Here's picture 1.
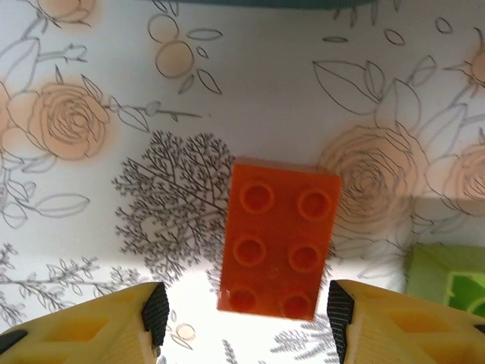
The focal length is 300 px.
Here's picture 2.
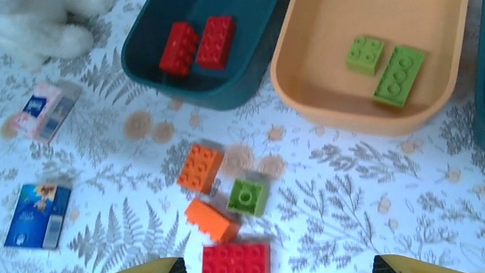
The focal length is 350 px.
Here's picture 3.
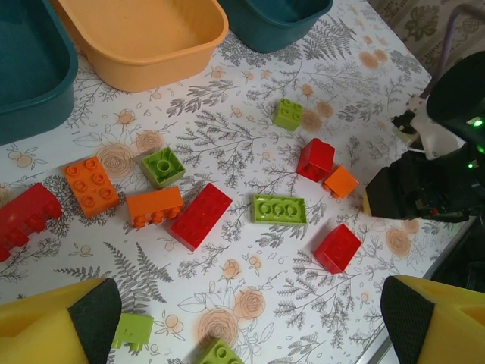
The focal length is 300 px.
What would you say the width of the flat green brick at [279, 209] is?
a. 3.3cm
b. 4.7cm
a.
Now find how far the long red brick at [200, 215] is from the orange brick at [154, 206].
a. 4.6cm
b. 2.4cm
a.
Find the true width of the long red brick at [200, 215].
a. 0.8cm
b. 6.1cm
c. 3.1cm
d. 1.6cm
c.
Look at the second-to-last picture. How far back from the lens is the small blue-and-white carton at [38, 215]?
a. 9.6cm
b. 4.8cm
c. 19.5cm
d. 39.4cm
d.
